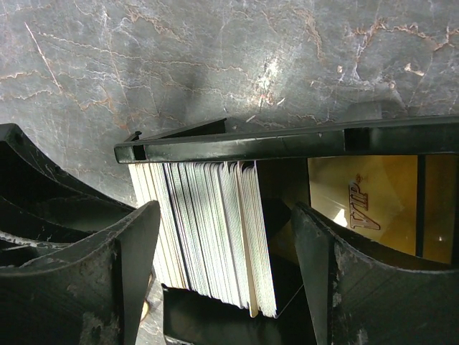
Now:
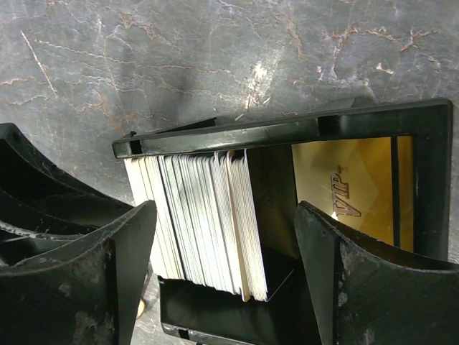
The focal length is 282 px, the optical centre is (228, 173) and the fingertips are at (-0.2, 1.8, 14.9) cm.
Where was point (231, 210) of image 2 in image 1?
[240, 221]
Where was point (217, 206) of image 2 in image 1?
[225, 216]
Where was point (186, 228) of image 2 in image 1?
[191, 236]
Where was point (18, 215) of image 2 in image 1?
[18, 223]
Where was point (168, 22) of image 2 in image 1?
[176, 15]
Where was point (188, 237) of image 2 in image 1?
[194, 246]
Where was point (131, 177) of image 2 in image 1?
[135, 183]
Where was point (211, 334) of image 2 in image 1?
out of view
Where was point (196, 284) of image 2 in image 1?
[201, 295]
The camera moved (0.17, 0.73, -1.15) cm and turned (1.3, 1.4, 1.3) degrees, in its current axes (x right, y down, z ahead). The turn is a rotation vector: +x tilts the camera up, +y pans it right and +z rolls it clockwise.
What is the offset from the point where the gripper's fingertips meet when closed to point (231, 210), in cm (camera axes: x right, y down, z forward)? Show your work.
Match in image 1: (240, 221)
Lens distortion: small
With the camera's turn undone = (240, 221) rotated by (-1.3, -1.4, -1.3) degrees = (234, 227)
Shift in y = 227 - 210 = 17 px
Pixels from centre = 227 - 173 = 54 px
Depth = (focal length × move down - pixels from centre × move ahead) / shift = (282 × 0.73 - 54 × (-1.15)) / 17 = (205.86 - (-62.1)) / 17 = 267.96 / 17 = 15.8 cm
Right of the camera = (x - centre x) × depth / focal length = (231 - 228) × 15.8 / 282 = 0.2 cm
Down from the camera = (y - centre y) × depth / focal length = (210 - 173) × 15.8 / 282 = 2.1 cm
Offset = (right, down, depth) - fingertips = (0.2, 2.1, 15.8) - (-0.2, 1.8, 14.9) = (0.4, 0.3, 0.9) cm
Between the fingers? yes
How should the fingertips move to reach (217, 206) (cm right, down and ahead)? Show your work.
Match in image 1: (225, 216)
Lens distortion: small
With the camera's turn undone = (225, 216) rotated by (-1.3, -1.4, -1.3) degrees = (219, 223)
Shift in y = 223 - 206 = 17 px
Pixels from centre = 223 - 173 = 50 px
Depth = (focal length × move down - pixels from centre × move ahead) / shift = (282 × 0.73 - 50 × (-1.15)) / 17 = (205.86 - (-57.5)) / 17 = 263.36 / 17 = 15.5 cm
Right of the camera = (x - centre x) × depth / focal length = (217 - 228) × 15.5 / 282 = -0.6 cm
Down from the camera = (y - centre y) × depth / focal length = (206 - 173) × 15.5 / 282 = 1.8 cm
Offset = (right, down, depth) - fingertips = (-0.6, 1.8, 15.5) - (-0.2, 1.8, 14.9) = (-0.4, 0.0, 0.6) cm
Between the fingers? yes
